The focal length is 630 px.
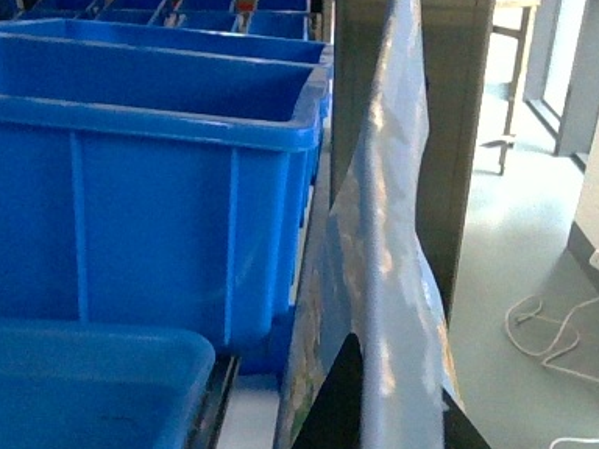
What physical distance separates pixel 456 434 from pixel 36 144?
365 millimetres

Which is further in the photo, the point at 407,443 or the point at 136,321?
the point at 136,321

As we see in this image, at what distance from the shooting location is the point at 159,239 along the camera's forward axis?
0.40 metres

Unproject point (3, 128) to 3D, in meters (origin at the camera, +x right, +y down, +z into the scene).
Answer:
(-0.179, -0.059, 0.383)

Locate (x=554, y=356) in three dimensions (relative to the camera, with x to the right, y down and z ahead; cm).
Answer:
(67.0, 34.6, 161.9)

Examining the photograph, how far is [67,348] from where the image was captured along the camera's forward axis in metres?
0.41

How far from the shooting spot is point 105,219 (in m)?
0.40

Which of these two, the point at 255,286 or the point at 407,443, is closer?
the point at 407,443

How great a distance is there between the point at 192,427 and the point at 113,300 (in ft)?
0.38

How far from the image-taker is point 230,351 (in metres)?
0.43

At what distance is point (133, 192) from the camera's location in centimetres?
39.3

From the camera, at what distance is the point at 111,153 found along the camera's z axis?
38.4 centimetres

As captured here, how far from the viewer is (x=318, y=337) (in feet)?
0.43

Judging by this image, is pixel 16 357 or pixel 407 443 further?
pixel 16 357

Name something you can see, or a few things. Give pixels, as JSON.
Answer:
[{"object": "flat glossy bag", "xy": [411, 133]}, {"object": "white cord", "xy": [576, 373]}]

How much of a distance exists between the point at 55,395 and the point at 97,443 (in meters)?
0.05

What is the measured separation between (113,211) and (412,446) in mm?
352

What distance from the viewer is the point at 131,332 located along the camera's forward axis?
0.41 metres
